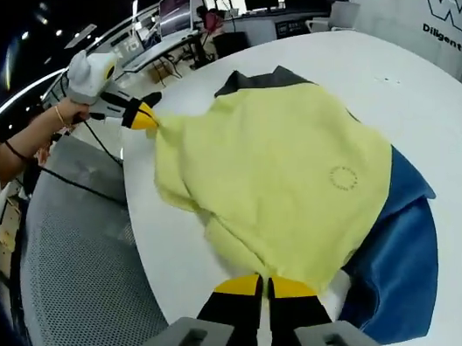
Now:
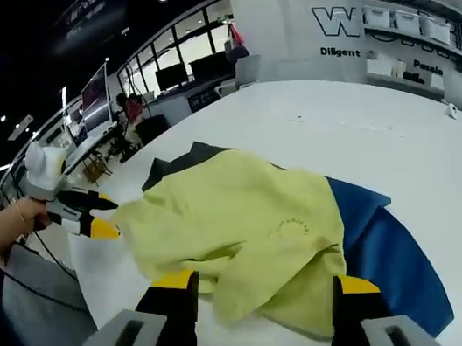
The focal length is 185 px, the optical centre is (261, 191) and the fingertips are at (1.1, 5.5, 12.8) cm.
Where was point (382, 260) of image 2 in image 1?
[401, 245]
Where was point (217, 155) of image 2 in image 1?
[298, 84]
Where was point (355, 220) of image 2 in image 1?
[400, 195]
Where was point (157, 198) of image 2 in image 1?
[227, 106]
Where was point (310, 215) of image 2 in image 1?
[364, 171]
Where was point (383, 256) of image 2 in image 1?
[403, 241]
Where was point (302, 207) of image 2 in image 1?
[360, 161]
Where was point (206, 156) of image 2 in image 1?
[287, 83]
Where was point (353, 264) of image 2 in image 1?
[380, 232]
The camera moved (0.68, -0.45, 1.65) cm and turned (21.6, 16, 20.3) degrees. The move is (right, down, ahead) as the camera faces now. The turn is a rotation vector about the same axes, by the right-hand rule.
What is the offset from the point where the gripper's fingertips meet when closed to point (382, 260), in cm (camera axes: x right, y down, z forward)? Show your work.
In image 1: (401, 245)
Lens distortion: too large to triangulate
Depth: about 13.9 cm
Right of the camera: about 11.5 cm
Down from the camera: about 6.6 cm
Offset = (right, down, depth) - fingertips = (11.5, 6.6, 13.9) - (1.1, 5.5, 12.8) = (10.4, 1.1, 1.1) cm
Between the fingers? no
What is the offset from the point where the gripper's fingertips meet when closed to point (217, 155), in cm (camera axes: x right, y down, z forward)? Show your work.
In image 1: (298, 84)
Lens distortion: too large to triangulate
Depth: about 31.3 cm
Right of the camera: about -7.7 cm
Down from the camera: about -6.4 cm
Offset = (right, down, depth) - fingertips = (-7.7, -6.4, 31.3) - (1.1, 5.5, 12.8) = (-8.8, -11.9, 18.5) cm
Between the fingers? no
